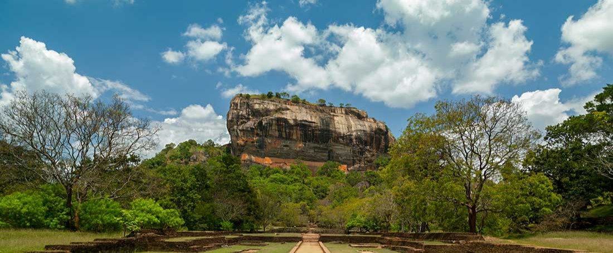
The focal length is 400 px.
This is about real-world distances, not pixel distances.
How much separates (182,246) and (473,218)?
17.6 m

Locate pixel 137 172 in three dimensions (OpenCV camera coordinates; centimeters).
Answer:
(-1362, 368, 3212)

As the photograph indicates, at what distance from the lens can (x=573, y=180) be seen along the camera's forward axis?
2942 cm

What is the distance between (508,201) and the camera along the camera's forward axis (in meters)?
23.3

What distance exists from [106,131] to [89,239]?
9041mm

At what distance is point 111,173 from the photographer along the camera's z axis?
32.5 m

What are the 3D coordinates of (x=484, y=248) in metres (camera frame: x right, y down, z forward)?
(8.05, 5.49, 18.03)

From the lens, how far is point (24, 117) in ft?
82.0

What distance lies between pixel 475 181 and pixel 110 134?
79.9ft

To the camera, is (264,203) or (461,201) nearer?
(461,201)

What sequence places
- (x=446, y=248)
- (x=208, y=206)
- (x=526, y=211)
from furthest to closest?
(x=208, y=206) > (x=526, y=211) > (x=446, y=248)

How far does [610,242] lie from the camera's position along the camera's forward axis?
1730 centimetres

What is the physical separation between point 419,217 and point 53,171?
2492cm

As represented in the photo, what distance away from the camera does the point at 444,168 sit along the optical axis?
84.8 feet

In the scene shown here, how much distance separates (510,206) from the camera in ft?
77.2

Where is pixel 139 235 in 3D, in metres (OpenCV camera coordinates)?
(-9.11, 5.96, 21.77)

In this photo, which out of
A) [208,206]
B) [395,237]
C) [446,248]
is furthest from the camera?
[208,206]

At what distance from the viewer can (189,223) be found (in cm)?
3744

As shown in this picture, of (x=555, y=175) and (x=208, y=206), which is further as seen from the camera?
(x=208, y=206)

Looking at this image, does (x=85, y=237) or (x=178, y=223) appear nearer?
(x=85, y=237)

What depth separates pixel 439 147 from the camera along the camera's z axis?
25797 mm

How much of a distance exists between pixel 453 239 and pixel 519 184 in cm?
536

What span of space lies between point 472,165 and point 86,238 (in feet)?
74.7
